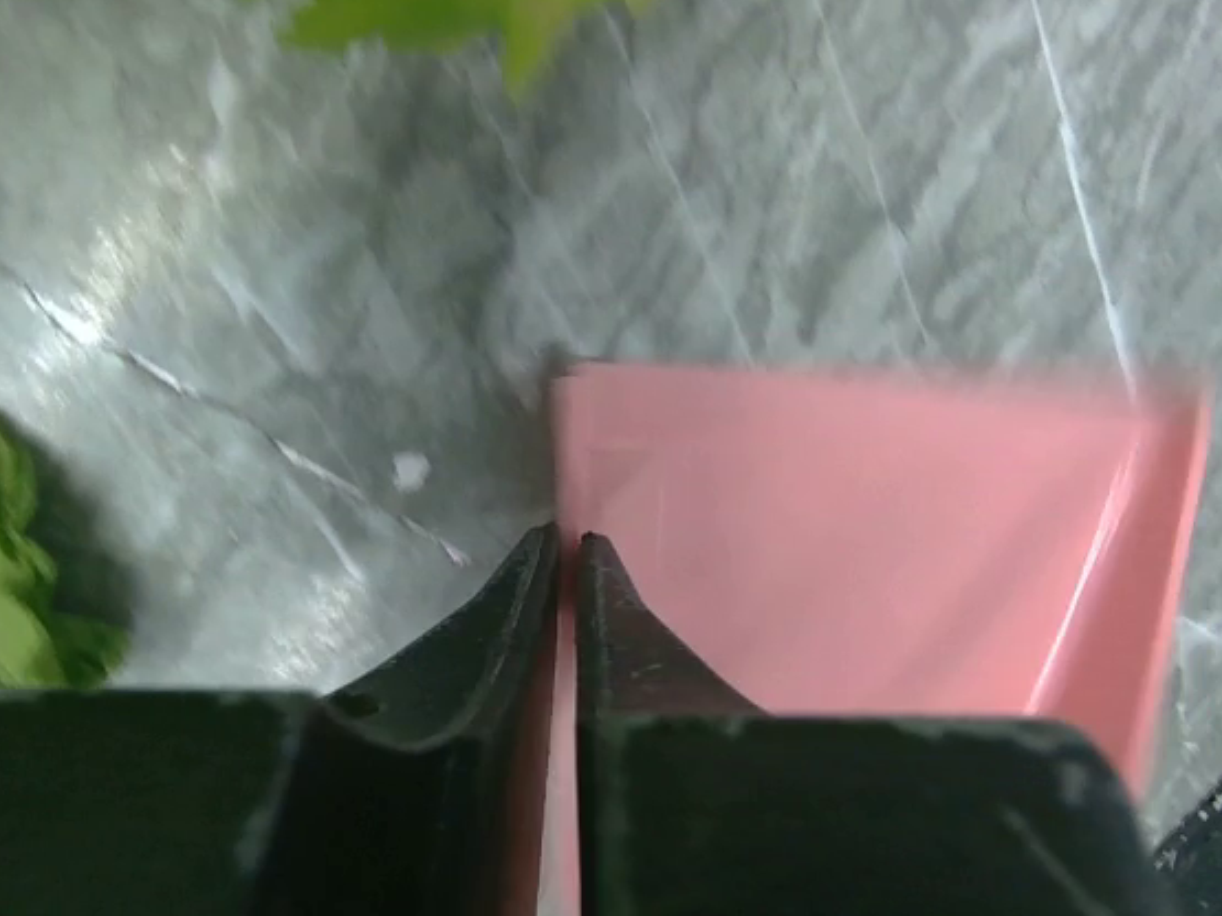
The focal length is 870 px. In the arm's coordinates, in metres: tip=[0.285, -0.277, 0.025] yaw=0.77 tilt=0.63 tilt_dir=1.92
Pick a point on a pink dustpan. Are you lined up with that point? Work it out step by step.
Pink dustpan: pixel (864, 542)
Going straight down, the gripper lands at: (553, 519)
Gap right in the picture ≈ 0.067 m
Gap up in the picture ≈ -0.012 m
Picture right, in the arm's axes = (cos(yaw), sin(yaw)) = (cos(0.77), sin(0.77)) = (0.718, 0.696)
Picture up, in the arm's axes = (-sin(yaw), cos(yaw)) = (-0.696, 0.718)
Move = gap right × picture right + gap up × picture up = 0.067 × (0.718, 0.696) + (-0.012) × (-0.696, 0.718) = (0.056, 0.038) m
Goal = tip + move = (0.285, -0.277) + (0.056, 0.038) = (0.341, -0.239) m
Length of the move = √(0.056² + 0.038²) = 0.068 m
Lined up (within 0.02 m)? 0.068 ≥ 0.02, so no
